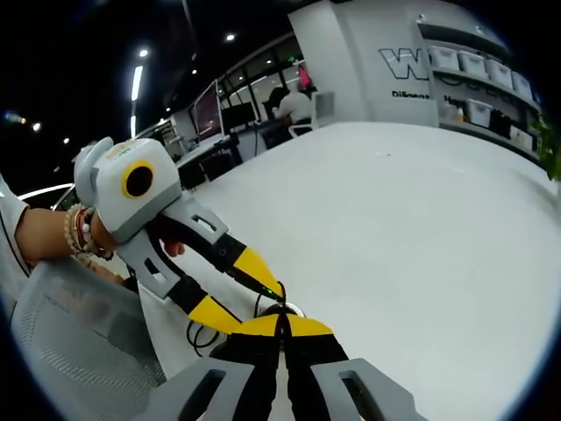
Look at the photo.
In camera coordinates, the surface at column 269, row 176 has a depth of 18.1 inches.
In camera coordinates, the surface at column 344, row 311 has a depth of 5.7 inches.
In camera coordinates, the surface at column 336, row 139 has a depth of 24.8 inches.
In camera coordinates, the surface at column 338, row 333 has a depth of 5.1 inches.
